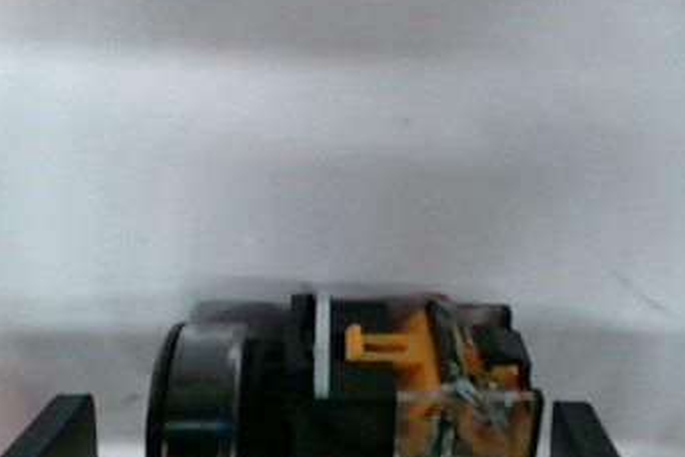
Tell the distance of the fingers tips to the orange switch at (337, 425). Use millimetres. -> 38 millimetres.
